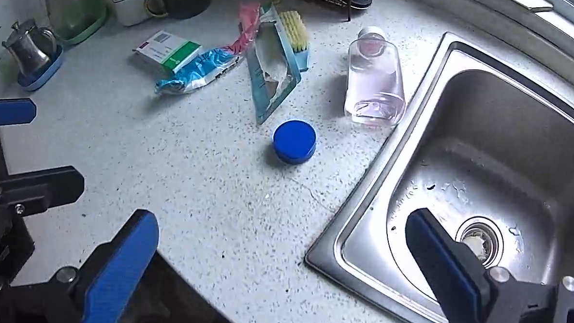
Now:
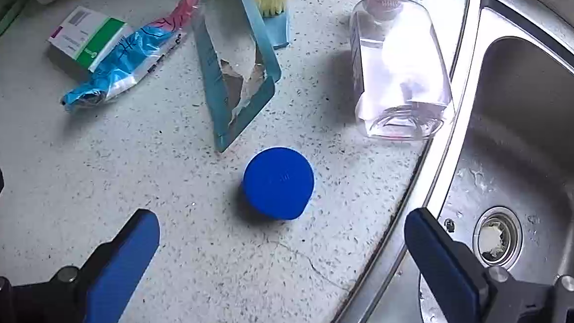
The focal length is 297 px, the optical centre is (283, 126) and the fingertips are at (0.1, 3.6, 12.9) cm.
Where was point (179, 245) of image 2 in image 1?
[225, 178]
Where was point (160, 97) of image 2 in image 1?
[222, 93]
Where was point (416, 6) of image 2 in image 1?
[391, 46]
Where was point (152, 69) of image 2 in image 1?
[218, 76]
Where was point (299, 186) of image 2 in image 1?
[306, 140]
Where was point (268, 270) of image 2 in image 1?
[282, 195]
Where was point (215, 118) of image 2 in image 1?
[258, 107]
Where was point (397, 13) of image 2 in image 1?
[376, 49]
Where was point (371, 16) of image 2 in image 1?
[360, 52]
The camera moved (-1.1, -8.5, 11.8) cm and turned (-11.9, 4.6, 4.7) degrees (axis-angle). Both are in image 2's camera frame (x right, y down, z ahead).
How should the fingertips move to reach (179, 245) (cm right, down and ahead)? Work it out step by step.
Match in image 1: (225, 178)
Lens distortion: too large to triangulate
Estimated depth ~ 18.4 cm
Right of the camera ~ -7.2 cm
Down from the camera ~ 8.2 cm
Offset = (right, down, depth) - fingertips = (-7.2, 8.2, 18.4) - (0.1, 3.6, 12.9) = (-7.3, 4.6, 5.5) cm
Between the fingers? no
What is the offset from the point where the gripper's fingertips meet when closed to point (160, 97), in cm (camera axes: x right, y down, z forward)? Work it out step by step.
Match in image 1: (222, 93)
Lens distortion: small
Without the rotation = (222, 93) rotated by (11.9, -4.6, -4.7) degrees = (188, 33)
Shift in y = 33 - 97 = -64 px
Pixels from centre = 33 - 126 = -93 px
Depth = (focal length * move down - pixels from centre * move ahead) / shift = (297 * (-8.5) - (-93) * 11.8) / (-64) = (-2524.5 - (-1097.4)) / (-64) = -1427.1 / (-64) = 22.3 cm
Right of the camera ~ -9.8 cm
Down from the camera ~ -2.3 cm
Offset = (right, down, depth) - fingertips = (-9.8, -2.3, 22.3) - (0.1, 3.6, 12.9) = (-9.9, -5.9, 9.4) cm
Between the fingers? no
